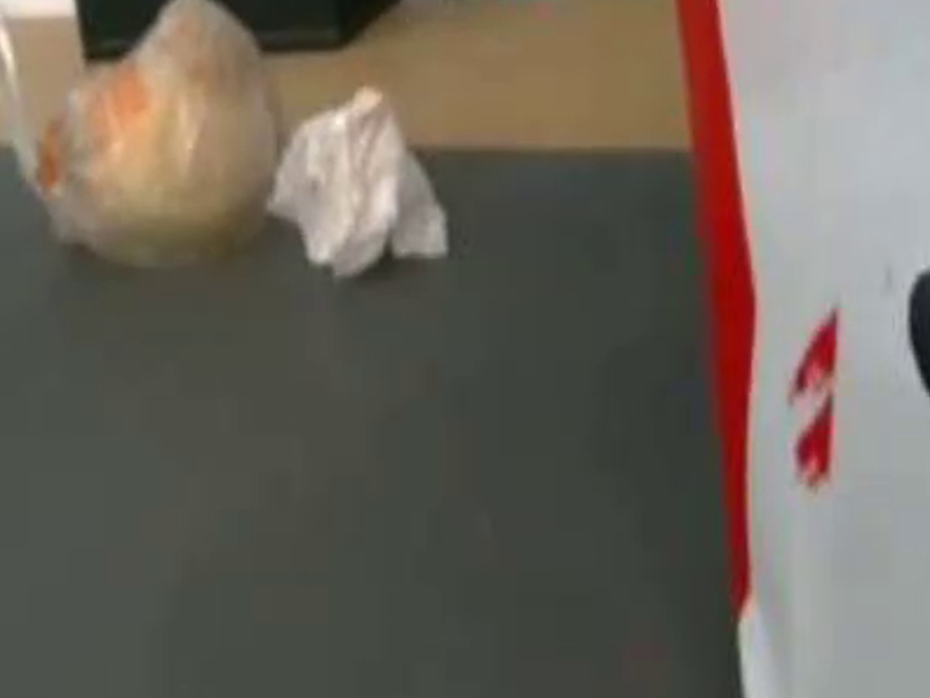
How far off is the white tissue from whoever took this picture? -> about 45.4 cm
Let me know whether the white tissue exceeds 12 cm in width. True or false? -> false
